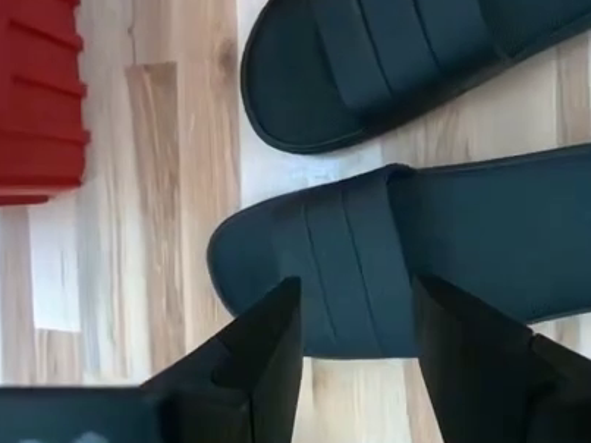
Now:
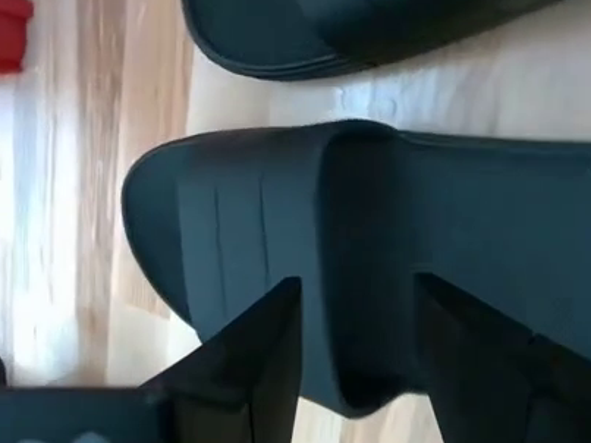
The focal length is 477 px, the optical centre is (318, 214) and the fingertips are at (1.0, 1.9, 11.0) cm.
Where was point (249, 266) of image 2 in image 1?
[347, 281]
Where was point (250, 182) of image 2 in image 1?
[333, 217]
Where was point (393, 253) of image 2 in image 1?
[429, 249]
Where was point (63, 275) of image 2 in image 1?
[136, 346]
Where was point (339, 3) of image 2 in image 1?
[370, 96]
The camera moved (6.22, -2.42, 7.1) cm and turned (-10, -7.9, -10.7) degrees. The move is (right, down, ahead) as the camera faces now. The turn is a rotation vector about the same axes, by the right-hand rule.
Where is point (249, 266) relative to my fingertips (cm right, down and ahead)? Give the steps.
Match in image 1: (347, 281)
Lens distortion: small
Corrected for the turn = (347, 281) rotated by (10, 7.9, 10.7) degrees = (408, 208)
Shift in x = 408 − 249 = 159 px
Pixels from centre = 408 − 318 = 90 px
Depth = (focal length × move right − pixels from centre × move ahead) ÷ shift = (477 × 6.22 − 90 × 7.1) ÷ 159 = (2966.94 − 639) ÷ 159 = 2327.94 ÷ 159 = 14.6 cm
Right of the camera = (x − centre x) × depth ÷ focal length = (249 − 318) × 14.6 ÷ 477 = -2.1 cm
Down from the camera = (y − centre y) × depth ÷ focal length = (266 − 214) × 14.6 ÷ 477 = 1.6 cm
Offset = (right, down, depth) − fingertips = (-2.1, 1.6, 14.6) − (1.0, 1.9, 11.0) = (-3.1, -0.3, 3.6) cm
Is that point where the fingertips would close? no
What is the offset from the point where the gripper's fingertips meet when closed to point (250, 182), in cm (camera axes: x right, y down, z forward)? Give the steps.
Match in image 1: (333, 217)
Lens distortion: small
Corrected for the turn = (333, 217) rotated by (10, 7.9, 10.7) degrees = (407, 142)
Shift in x = 407 − 250 = 157 px
Pixels from centre = 407 − 318 = 89 px
Depth = (focal length × move right − pixels from centre × move ahead) ÷ shift = (477 × 6.22 − 89 × 7.1) ÷ 157 = (2966.94 − 631.9) ÷ 157 = 2335.04 ÷ 157 = 14.9 cm
Right of the camera = (x − centre x) × depth ÷ focal length = (250 − 318) × 14.9 ÷ 477 = -2.1 cm
Down from the camera = (y − centre y) × depth ÷ focal length = (182 − 214) × 14.9 ÷ 477 = -1.0 cm
Offset = (right, down, depth) − fingertips = (-2.1, -1.0, 14.9) − (1.0, 1.9, 11.0) = (-3.1, -2.9, 3.9) cm
Is that point where the fingertips would close? no
